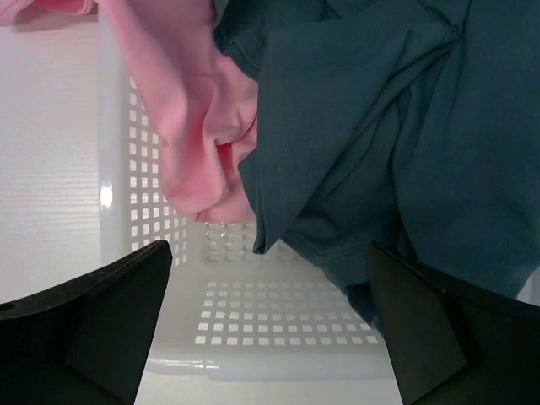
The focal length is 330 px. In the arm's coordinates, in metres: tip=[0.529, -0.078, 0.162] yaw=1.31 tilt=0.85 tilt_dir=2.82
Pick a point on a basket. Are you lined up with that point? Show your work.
Basket: pixel (252, 329)
Spot straight below the gripper: (260, 228)
Error right in the image ≈ -0.006 m
Error up in the image ≈ -0.067 m
Image right, in the arm's axes = (cos(yaw), sin(yaw)) = (cos(1.31), sin(1.31)) = (0.258, 0.966)
Image up, in the arm's axes = (-sin(yaw), cos(yaw)) = (-0.966, 0.258)
Move = error right × image right + error up × image up = -0.006 × (0.258, 0.966) + (-0.067) × (-0.966, 0.258) = (0.063, -0.023) m
Goal = tip + move = (0.529, -0.078) + (0.063, -0.023) = (0.592, -0.101) m
Length of the move = √(0.063² + (-0.023)²) = 0.067 m
Lined up (within 0.02 m)? 0.067 ≥ 0.02, so no
